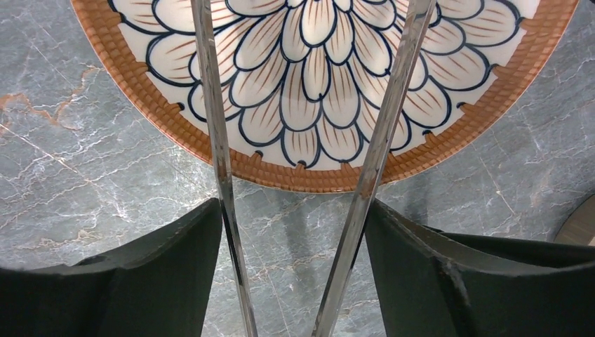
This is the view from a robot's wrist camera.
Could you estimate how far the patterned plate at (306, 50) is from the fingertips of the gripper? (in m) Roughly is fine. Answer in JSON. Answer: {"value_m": 0.08}
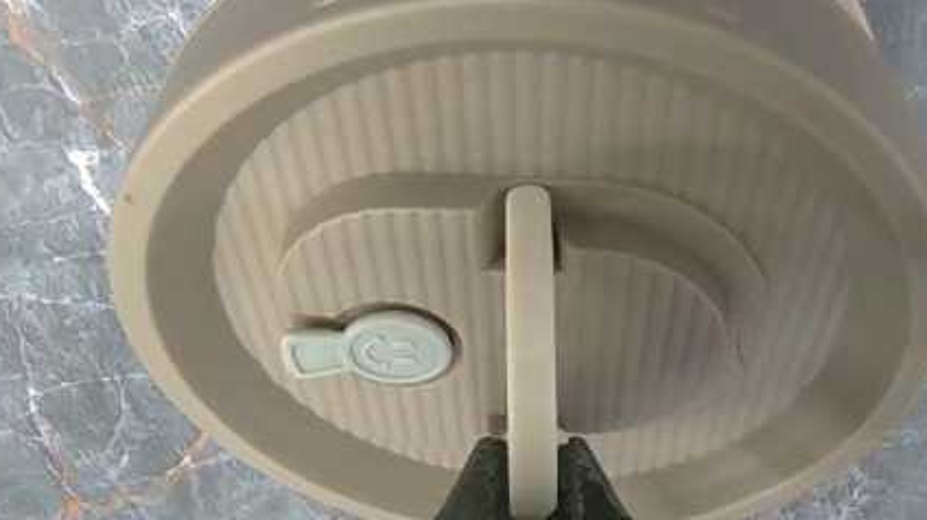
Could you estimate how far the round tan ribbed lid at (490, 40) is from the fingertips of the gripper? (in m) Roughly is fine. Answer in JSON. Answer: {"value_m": 0.07}
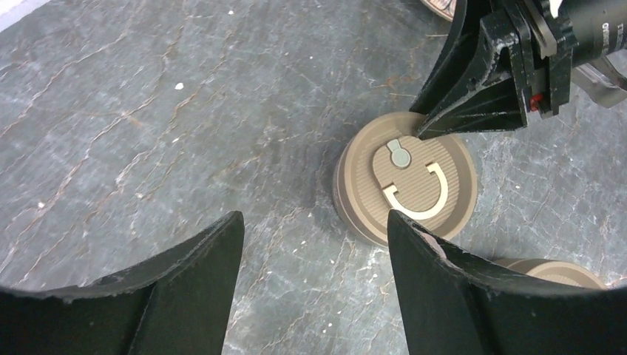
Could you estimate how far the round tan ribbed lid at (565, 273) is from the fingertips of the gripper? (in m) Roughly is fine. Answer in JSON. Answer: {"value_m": 0.25}
